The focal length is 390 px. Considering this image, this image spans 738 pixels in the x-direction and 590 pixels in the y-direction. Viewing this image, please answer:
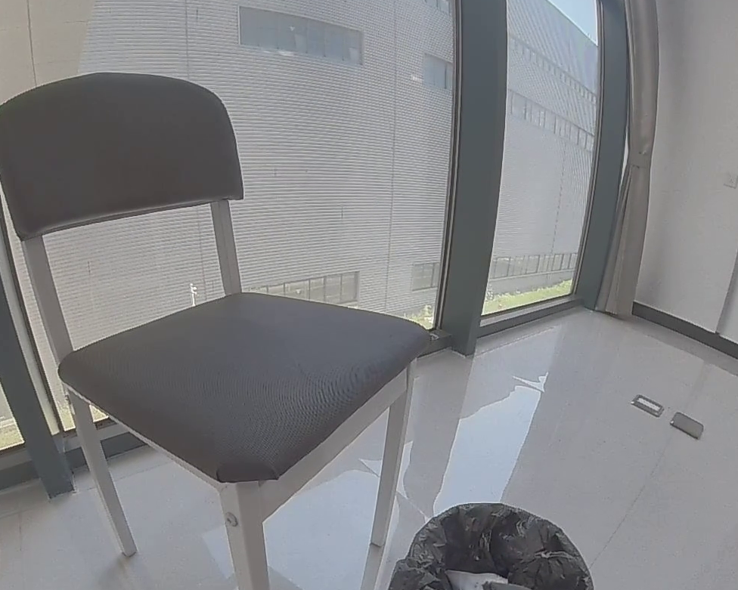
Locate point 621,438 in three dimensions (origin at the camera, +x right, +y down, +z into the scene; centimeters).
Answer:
(82.1, 39.9, 110.4)

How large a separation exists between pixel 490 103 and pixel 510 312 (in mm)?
1032

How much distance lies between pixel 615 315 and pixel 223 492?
9.443ft

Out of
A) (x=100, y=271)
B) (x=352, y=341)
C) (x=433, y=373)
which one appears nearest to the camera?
(x=352, y=341)

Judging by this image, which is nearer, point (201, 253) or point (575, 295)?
point (201, 253)

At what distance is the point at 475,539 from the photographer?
0.444m

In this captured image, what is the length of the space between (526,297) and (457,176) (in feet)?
3.106

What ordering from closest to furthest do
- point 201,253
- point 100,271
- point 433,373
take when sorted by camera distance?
point 100,271 < point 201,253 < point 433,373

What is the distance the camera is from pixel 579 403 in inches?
51.17

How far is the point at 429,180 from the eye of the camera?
58.19 inches

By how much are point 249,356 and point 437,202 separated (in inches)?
49.27

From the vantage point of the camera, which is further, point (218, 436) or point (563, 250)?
point (563, 250)

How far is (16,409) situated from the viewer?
56.3 cm

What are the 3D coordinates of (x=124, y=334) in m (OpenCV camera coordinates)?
(-0.332, 0.040, 0.471)

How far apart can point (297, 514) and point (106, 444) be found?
0.534m

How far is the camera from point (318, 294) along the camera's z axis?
125.5cm

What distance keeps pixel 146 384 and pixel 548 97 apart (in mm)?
2210

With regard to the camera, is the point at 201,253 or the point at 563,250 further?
the point at 563,250

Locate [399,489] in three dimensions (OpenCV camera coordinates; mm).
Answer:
(82, 433, 819)

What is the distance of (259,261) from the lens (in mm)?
1088

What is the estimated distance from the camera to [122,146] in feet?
1.573

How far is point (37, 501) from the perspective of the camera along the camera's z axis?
599mm

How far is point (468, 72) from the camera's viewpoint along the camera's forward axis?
1410 millimetres
